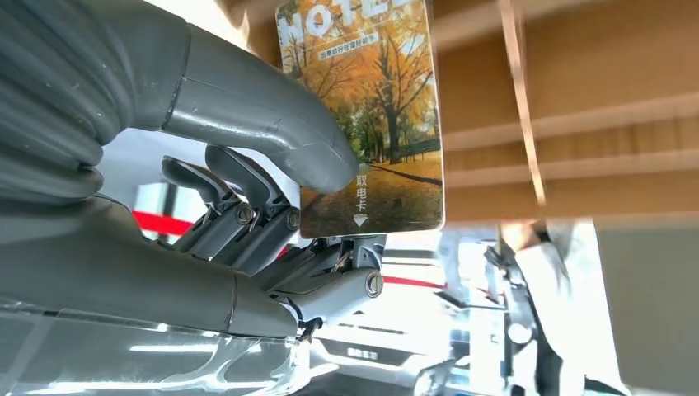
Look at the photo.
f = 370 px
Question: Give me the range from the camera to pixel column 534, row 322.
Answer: Close to 171.0 cm.

